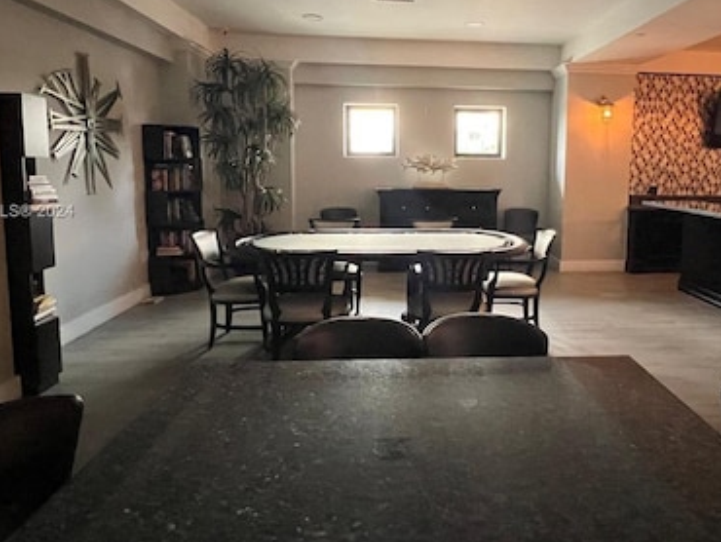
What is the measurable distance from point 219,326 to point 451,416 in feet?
11.1

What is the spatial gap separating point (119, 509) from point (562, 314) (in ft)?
14.4

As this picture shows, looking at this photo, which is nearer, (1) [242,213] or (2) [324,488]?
(2) [324,488]

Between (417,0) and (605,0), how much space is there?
67.8 inches

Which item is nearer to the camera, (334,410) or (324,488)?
(324,488)

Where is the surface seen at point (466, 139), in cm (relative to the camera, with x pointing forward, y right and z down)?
(711, 147, -180)

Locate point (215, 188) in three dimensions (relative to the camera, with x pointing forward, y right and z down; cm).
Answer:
(659, -162, -100)

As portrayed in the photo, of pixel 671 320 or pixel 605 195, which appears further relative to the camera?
pixel 605 195

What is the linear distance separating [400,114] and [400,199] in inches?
47.1

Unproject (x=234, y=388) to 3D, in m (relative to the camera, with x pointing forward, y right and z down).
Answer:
(1.57, -0.32, 0.30)

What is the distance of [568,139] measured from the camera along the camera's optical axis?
6256mm

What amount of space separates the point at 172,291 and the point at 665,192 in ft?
19.8

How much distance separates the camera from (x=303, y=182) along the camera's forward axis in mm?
7275

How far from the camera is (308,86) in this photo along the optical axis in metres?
7.00

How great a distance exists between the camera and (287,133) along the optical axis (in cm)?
632

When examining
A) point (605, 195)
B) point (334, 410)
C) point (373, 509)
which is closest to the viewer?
point (373, 509)

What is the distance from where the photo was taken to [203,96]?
605 cm

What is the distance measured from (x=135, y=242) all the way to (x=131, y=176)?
25.0 inches

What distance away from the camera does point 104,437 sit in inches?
117

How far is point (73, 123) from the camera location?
177 inches

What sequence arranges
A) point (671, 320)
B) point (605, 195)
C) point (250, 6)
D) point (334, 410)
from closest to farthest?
point (334, 410) < point (671, 320) < point (250, 6) < point (605, 195)

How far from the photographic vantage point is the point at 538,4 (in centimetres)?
468

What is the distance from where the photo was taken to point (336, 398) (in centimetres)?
146
